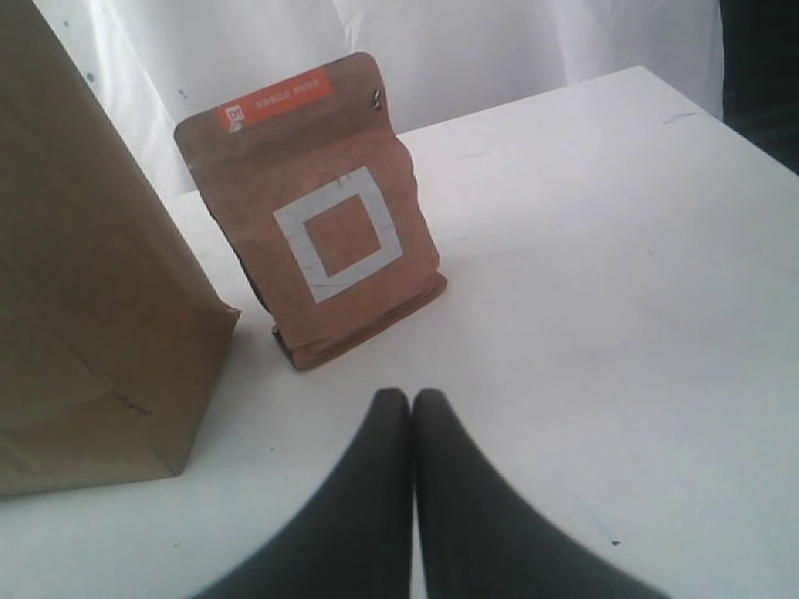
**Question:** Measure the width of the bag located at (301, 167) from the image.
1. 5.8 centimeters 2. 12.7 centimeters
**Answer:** 2

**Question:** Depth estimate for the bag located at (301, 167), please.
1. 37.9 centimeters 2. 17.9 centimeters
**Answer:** 1

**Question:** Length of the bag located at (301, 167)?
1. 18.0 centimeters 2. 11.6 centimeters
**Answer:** 1

